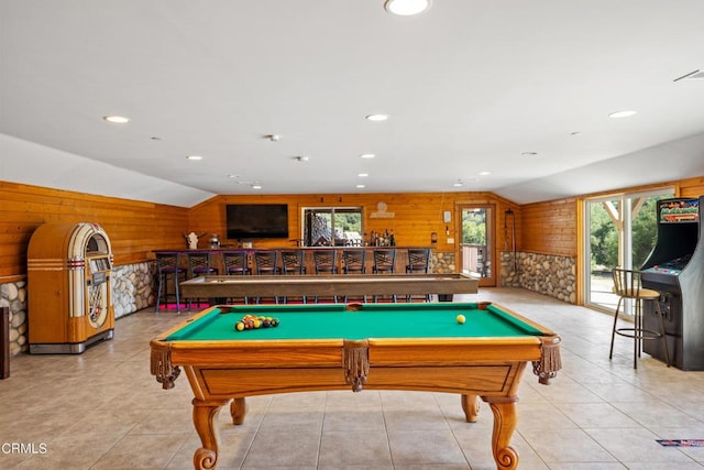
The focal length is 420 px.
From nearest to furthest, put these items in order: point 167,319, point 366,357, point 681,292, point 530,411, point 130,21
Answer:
point 130,21 < point 366,357 < point 530,411 < point 681,292 < point 167,319

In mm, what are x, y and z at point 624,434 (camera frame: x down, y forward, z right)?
(1411, 2963, 1930)

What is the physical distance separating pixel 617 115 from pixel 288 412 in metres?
3.70

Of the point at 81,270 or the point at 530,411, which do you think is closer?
the point at 530,411

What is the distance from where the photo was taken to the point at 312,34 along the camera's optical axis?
203 cm

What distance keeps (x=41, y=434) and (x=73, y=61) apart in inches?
104

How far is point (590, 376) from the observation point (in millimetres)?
4105

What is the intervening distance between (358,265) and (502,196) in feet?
15.8

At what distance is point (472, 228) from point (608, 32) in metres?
8.92

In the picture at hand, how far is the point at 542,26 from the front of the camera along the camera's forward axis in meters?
1.96

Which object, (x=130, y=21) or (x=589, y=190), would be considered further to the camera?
(x=589, y=190)

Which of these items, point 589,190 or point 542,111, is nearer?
point 542,111

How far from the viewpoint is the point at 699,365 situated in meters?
4.21

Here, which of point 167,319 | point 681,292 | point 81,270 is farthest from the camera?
point 167,319

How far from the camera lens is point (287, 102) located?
3.13 meters

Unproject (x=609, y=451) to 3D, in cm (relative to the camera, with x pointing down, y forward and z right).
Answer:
(141, 273, 168)

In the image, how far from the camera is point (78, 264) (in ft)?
16.6

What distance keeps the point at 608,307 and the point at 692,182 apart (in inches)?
109

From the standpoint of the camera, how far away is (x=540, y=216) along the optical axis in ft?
31.0

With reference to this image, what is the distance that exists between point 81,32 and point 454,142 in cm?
358

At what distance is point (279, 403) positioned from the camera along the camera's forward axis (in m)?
3.62

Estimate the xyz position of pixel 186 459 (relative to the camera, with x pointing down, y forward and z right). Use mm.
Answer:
(1446, 2693, -1067)

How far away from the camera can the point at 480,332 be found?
2598mm
